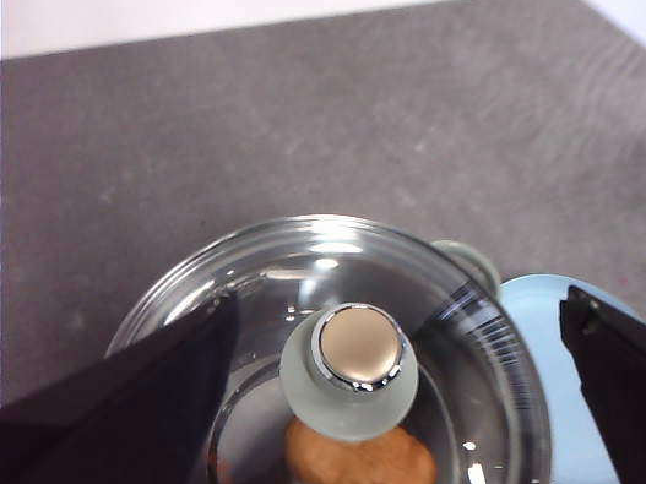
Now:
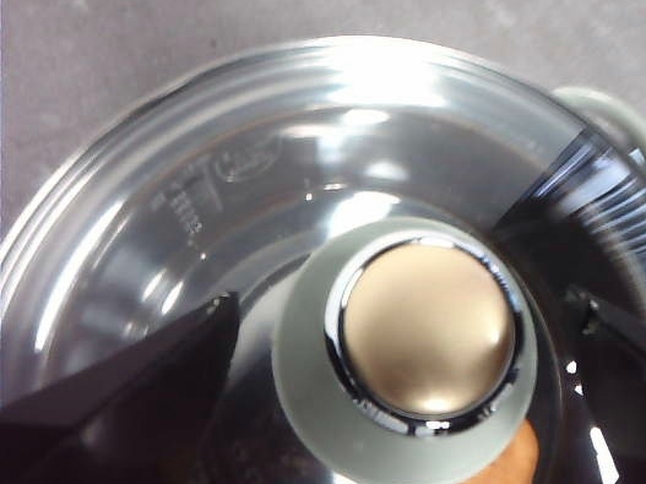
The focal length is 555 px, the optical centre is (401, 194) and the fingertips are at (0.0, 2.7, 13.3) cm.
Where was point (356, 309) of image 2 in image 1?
[326, 337]
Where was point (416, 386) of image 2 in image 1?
[356, 368]
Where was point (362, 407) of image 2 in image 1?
[331, 381]
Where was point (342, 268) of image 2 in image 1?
[318, 320]
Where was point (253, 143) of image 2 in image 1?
[255, 277]
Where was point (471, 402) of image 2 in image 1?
[381, 375]
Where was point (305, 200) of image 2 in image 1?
[288, 320]
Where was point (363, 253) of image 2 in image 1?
[328, 312]
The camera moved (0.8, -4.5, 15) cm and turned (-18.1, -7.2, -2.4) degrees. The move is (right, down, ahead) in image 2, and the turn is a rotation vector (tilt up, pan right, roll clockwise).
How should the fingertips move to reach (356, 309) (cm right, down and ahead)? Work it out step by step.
Match in image 1: (326, 337)
Lens distortion: small
Without the rotation = (326, 337) rotated by (18.1, 7.2, 2.4) degrees = (396, 156)
Parallax in y = 156 − 309 = -153 px
Pixels from centre = 156 − 194 = -38 px
Depth = (focal length × move down − pixels from centre × move ahead) / parallax = (555 × (-4.5) − (-38) × 15) / (-153) = (-2497.5 − (-570)) / (-153) = -1927.5 / (-153) = 12.6 cm
Right of the camera = (x − centre x) × depth / focal length = (356 − 401) × 12.6 / 555 = -1.0 cm
Down from the camera = (y − centre y) × depth / focal length = (309 − 194) × 12.6 / 555 = 2.6 cm
Offset = (right, down, depth) − fingertips = (-1.0, 2.6, 12.6) − (0.0, 2.7, 13.3) = (-1.0, -0.1, -0.7) cm
Would closing now pinch that exact spot? yes
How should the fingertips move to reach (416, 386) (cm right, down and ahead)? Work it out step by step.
Match in image 1: (356, 368)
Lens distortion: small
Without the rotation = (356, 368) rotated by (18.1, 7.2, 2.4) degrees = (424, 186)
Parallax in y = 186 − 386 = -200 px
Pixels from centre = 186 − 194 = -8 px
Depth = (focal length × move down − pixels from centre × move ahead) / parallax = (555 × (-4.5) − (-8) × 15) / (-200) = (-2497.5 − (-120)) / (-200) = -2377.5 / (-200) = 11.9 cm
Right of the camera = (x − centre x) × depth / focal length = (416 − 401) × 11.9 / 555 = 0.3 cm
Down from the camera = (y − centre y) × depth / focal length = (386 − 194) × 11.9 / 555 = 4.1 cm
Offset = (right, down, depth) − fingertips = (0.3, 4.1, 11.9) − (0.0, 2.7, 13.3) = (0.3, 1.4, -1.4) cm
Would closing now pinch that exact spot? yes
